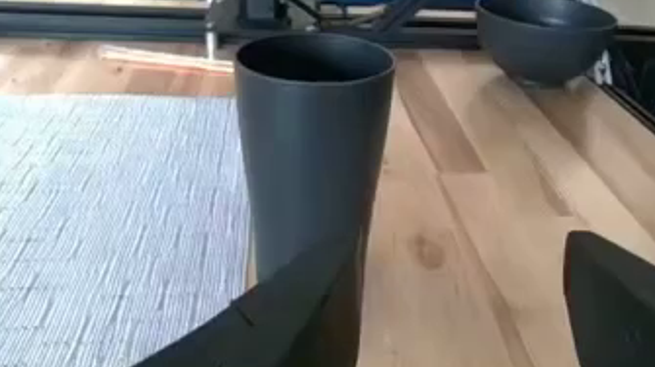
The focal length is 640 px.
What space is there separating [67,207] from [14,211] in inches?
1.21

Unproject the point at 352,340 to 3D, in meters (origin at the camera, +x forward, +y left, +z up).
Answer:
(0.098, -0.004, -0.024)

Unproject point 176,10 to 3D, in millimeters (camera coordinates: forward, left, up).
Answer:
(793, 179, 211)

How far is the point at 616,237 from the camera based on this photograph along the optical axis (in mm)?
426

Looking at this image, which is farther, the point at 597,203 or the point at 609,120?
the point at 609,120

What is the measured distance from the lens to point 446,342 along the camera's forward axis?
0.34 meters

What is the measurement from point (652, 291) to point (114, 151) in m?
0.48

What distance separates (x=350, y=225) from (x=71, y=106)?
35.5cm

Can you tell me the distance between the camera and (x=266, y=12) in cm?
72.5

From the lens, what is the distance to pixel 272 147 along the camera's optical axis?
30.5 centimetres

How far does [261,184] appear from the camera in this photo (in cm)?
32.4

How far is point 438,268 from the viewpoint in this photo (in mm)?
392

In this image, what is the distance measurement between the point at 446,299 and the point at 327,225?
0.301 feet

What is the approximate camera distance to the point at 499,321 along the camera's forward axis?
351 millimetres

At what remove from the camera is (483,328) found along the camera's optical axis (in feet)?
1.13

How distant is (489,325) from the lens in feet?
1.14

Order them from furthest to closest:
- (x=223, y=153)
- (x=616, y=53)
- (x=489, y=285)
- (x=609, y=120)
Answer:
(x=616, y=53) > (x=609, y=120) > (x=223, y=153) > (x=489, y=285)

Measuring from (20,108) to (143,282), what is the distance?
11.17 inches

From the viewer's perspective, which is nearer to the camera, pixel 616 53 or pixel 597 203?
pixel 597 203

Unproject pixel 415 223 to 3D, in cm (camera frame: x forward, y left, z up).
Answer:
(43.7, -6.2, -2.8)

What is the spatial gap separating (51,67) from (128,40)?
113 mm

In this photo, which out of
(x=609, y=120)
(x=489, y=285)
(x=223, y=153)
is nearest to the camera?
(x=489, y=285)
